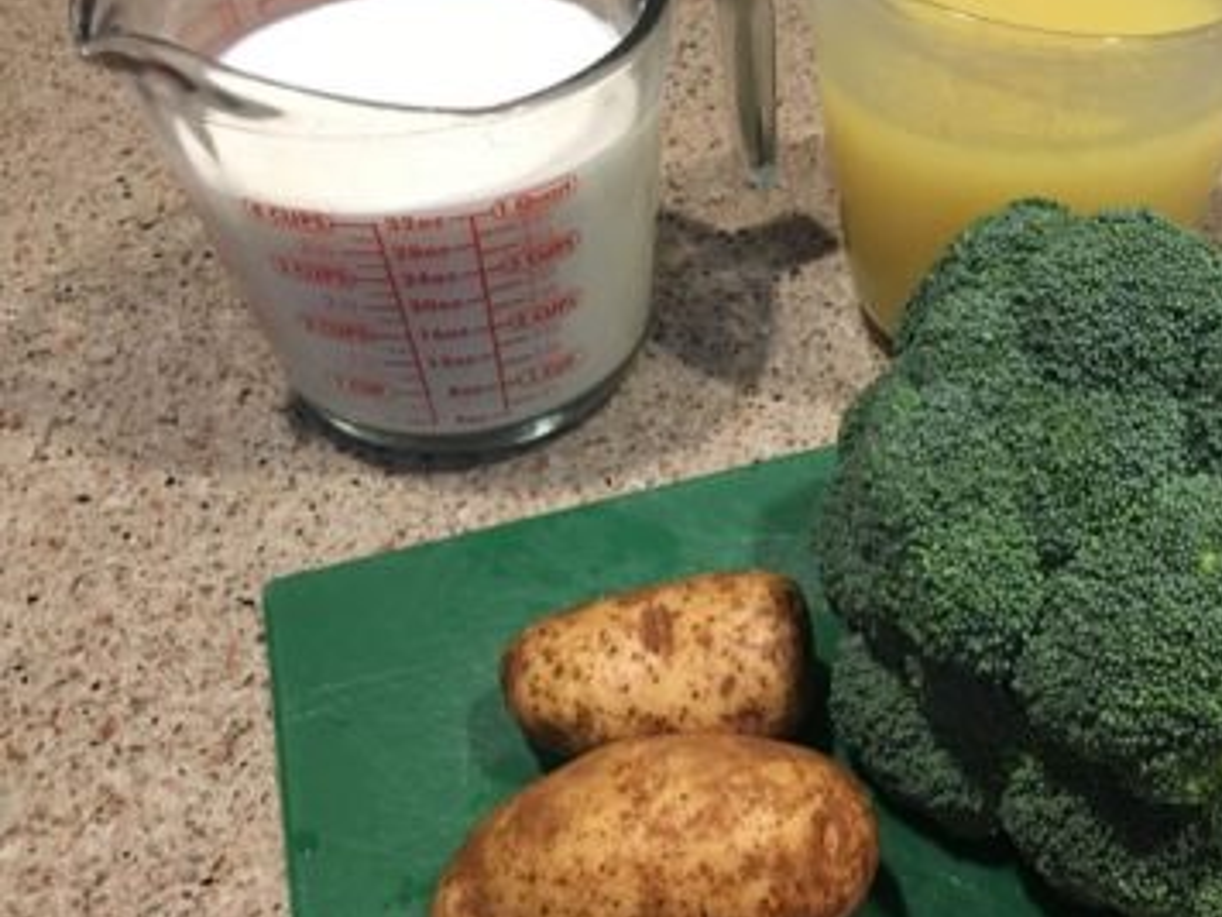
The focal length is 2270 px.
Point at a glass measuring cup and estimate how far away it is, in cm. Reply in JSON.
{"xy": [423, 190], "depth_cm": 57.3}
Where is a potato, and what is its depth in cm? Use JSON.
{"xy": [657, 870], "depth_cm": 50.6}
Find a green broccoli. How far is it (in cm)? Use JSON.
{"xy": [1144, 544], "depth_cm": 49.8}
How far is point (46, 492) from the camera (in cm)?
65.1
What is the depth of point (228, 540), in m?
0.640
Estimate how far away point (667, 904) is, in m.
0.505
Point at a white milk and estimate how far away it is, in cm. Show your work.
Pixel: (437, 207)
Opposite edges: (276, 22), (598, 386)
Span in the image = √((598 - 276)² + (386 - 22)²) = 486 px
Physical span ≈ 12.9 cm
Distance from the camera = focal length · physical span / span in the image = 2270 · 12.9 / 486 = 60.3 cm
